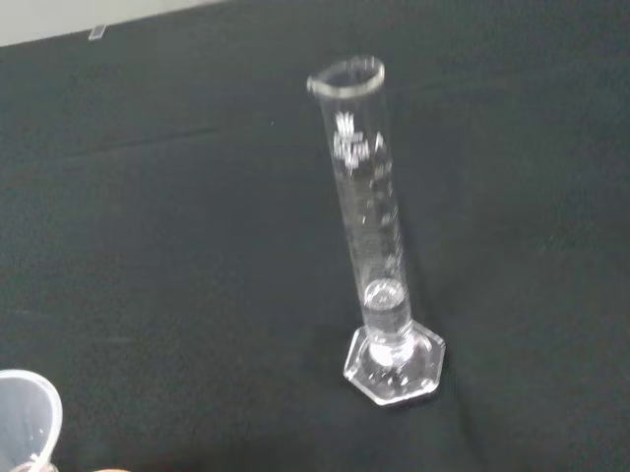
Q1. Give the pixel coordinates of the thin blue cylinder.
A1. This image doesn't seem to have a thin blue cylinder in it.

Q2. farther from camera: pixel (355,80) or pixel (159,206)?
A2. pixel (159,206)

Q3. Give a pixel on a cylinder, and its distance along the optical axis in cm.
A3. (368,216), 27.1 cm

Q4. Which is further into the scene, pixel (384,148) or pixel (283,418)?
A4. pixel (283,418)

